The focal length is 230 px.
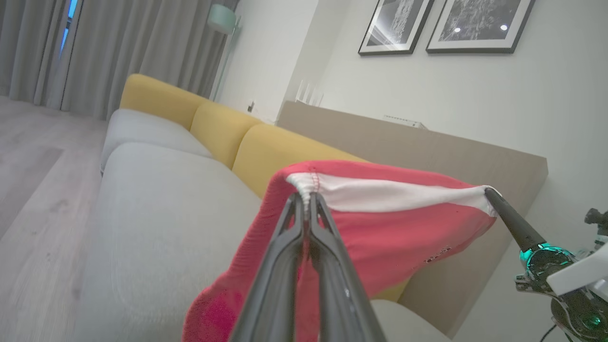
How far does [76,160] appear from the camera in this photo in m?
1.454

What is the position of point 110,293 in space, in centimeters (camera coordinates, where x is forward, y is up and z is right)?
(37.7, -18.9, -32.6)

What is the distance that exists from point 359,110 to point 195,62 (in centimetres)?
251.9

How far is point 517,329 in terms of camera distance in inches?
31.28

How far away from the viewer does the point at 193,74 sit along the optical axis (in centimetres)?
300.9

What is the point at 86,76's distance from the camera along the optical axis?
2.398 m

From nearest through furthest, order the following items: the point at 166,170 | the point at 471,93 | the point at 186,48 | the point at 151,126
1. the point at 166,170
2. the point at 471,93
3. the point at 151,126
4. the point at 186,48

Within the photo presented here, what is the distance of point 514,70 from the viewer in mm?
946

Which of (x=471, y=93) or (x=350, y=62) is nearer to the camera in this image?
(x=471, y=93)

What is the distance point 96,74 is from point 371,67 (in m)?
2.904

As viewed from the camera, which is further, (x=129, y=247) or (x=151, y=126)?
(x=151, y=126)

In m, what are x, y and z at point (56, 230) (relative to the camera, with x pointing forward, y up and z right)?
(0.859, -0.193, -0.964)

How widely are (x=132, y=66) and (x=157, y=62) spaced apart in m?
0.277

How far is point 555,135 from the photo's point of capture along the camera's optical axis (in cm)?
81.8

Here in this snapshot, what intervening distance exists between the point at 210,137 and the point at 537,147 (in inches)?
75.24

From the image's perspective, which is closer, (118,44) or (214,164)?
(214,164)

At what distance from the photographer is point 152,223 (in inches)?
21.98

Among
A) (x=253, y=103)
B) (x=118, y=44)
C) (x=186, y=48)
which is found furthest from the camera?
(x=186, y=48)

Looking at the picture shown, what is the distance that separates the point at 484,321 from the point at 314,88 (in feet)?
5.744

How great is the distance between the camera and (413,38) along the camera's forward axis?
1.311 m

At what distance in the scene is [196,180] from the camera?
2.949ft

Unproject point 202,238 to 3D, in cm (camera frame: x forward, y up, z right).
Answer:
(56.6, -13.9, -24.8)

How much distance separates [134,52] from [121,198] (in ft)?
9.306
